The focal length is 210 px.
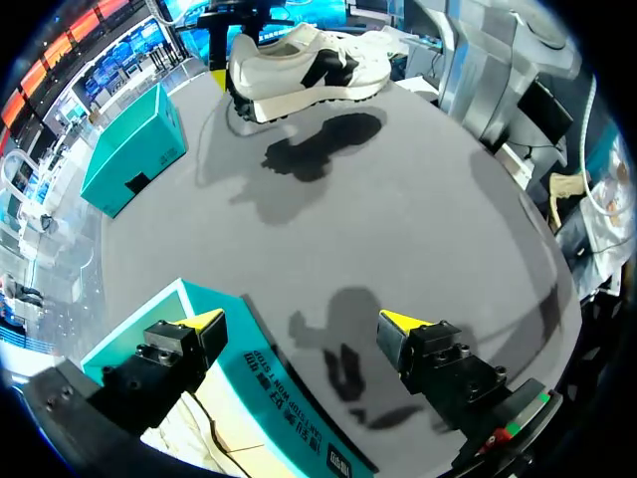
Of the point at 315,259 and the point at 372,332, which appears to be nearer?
the point at 372,332

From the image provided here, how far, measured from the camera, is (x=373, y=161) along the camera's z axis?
0.353m

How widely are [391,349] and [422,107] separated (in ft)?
1.852

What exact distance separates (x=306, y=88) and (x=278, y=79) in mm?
46

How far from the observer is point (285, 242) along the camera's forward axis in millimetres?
314

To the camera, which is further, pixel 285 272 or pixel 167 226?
pixel 167 226

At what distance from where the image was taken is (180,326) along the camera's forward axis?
0.074m

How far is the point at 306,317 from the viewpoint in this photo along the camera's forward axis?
0.889 feet

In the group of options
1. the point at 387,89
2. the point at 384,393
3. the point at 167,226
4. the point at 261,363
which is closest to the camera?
the point at 261,363

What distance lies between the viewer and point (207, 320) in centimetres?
9.2

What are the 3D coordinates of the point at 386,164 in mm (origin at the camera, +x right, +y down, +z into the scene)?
(134, -133, 348)

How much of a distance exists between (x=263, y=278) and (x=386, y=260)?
179 millimetres

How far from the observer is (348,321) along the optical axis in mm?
263

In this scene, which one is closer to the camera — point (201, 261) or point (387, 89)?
point (201, 261)

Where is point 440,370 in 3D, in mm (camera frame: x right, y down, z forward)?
(43, 44, 51)

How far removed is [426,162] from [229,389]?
0.444 meters

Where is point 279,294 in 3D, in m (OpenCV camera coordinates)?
(-0.046, 0.078, 0.286)

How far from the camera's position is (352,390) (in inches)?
8.85

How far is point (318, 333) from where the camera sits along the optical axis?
0.261 m

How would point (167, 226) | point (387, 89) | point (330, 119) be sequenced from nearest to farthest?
1. point (167, 226)
2. point (330, 119)
3. point (387, 89)

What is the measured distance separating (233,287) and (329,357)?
17.1 centimetres

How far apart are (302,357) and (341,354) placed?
0.053 m

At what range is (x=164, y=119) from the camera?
13.38 inches
